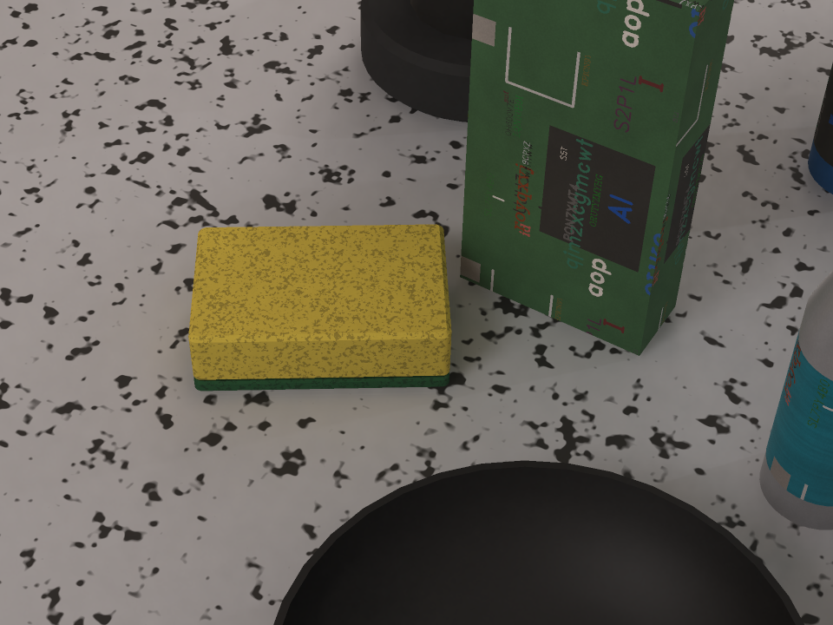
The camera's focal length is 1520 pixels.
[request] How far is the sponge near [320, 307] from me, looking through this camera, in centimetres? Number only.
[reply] 63.4
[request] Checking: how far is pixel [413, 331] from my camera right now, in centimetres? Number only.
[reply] 62.5
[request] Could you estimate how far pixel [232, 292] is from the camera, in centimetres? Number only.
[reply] 63.9
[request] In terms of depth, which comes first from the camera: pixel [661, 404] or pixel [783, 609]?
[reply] pixel [783, 609]
